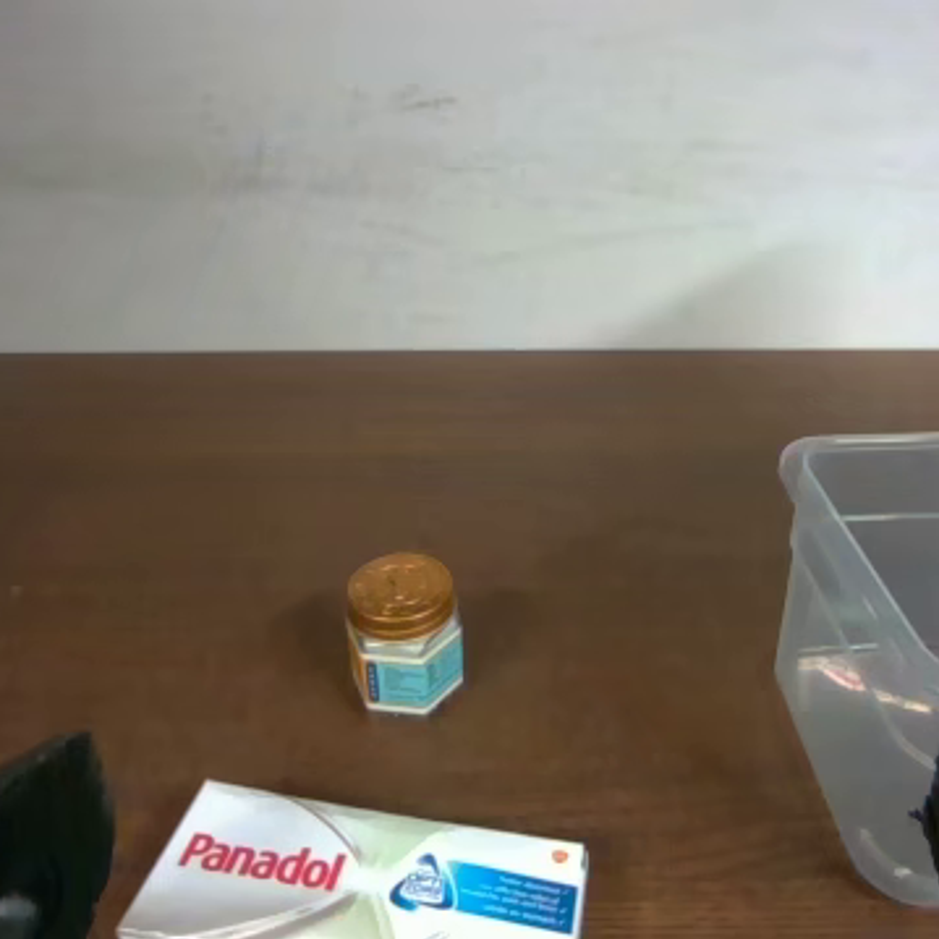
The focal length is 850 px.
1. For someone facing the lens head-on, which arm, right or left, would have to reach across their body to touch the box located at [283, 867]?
left
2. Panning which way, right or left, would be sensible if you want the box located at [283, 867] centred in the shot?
left
